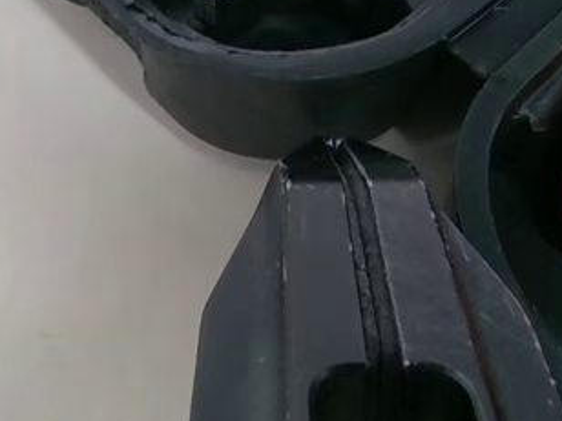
distance camera point (203, 51)
Tell me briefly. Roughly 93 millimetres.
distance camera point (48, 50)
Tell me briefly. Roughly 128 millimetres.
distance camera point (342, 130)
Tell me briefly. Roughly 101 millimetres.
distance camera point (6, 86)
Tell me briefly. Roughly 124 millimetres.
distance camera point (115, 71)
Tell me briefly. Roughly 126 millimetres.
distance camera point (101, 190)
Tell me briefly. Roughly 115 millimetres.
What depth would a depth sensor at the camera report for point (77, 230)? Tell me briefly. It's 112 millimetres away.
Can you measure point (101, 190) to point (203, 51)? Tell me briefly. They're about 34 millimetres apart.
